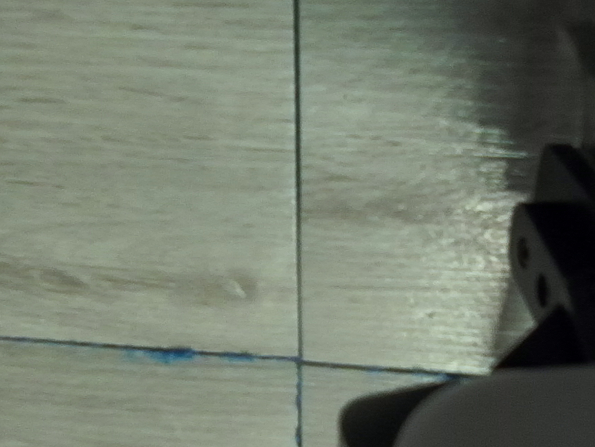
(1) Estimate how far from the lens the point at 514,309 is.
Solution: Looks like 18.9 cm.
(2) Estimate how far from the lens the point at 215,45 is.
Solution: Looks like 15.8 cm.
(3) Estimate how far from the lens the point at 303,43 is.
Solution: Looks like 15.6 cm.
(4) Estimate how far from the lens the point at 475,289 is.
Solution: Looks like 18.7 cm.
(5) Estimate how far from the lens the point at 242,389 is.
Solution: Looks like 21.6 cm.
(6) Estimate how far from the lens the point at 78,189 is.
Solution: Looks like 18.3 cm.
